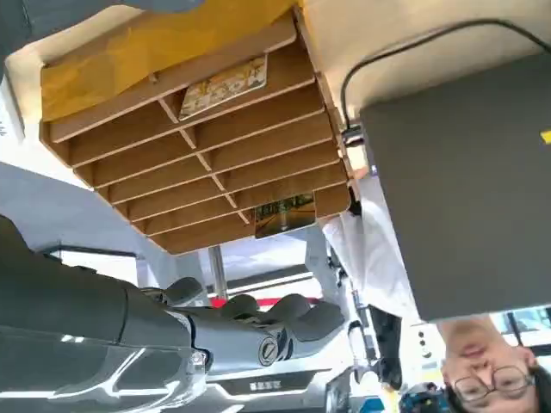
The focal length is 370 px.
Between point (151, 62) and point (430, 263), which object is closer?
point (151, 62)

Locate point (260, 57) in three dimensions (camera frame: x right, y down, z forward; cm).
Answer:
(-0.9, -8.9, 22.1)

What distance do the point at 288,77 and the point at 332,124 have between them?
5.3 centimetres

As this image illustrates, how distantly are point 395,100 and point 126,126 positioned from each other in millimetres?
303

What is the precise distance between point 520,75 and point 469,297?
0.24 meters

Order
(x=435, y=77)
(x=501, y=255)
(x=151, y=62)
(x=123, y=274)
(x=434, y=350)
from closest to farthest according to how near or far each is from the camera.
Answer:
(x=151, y=62) < (x=501, y=255) < (x=435, y=77) < (x=434, y=350) < (x=123, y=274)

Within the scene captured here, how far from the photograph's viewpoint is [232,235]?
1.186 feet

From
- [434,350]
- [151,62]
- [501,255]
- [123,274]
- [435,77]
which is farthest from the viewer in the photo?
[123,274]

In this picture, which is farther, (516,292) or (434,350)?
(434,350)

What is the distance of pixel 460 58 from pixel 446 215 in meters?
0.17

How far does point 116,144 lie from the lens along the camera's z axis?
0.27 metres

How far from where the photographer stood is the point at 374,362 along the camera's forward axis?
202.6 cm

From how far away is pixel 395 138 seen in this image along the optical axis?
1.332 feet

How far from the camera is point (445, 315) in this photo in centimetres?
30.5

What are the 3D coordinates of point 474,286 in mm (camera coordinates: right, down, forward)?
(158, 64, 310)

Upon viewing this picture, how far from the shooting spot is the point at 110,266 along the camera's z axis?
12.356 feet

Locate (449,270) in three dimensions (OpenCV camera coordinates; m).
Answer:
(0.144, 0.053, 0.321)

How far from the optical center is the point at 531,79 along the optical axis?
390 mm

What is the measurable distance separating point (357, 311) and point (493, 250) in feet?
6.00

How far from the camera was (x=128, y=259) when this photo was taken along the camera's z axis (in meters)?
4.04

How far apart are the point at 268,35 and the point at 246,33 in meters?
0.01

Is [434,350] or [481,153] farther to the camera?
[434,350]

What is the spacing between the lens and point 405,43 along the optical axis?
1.176ft
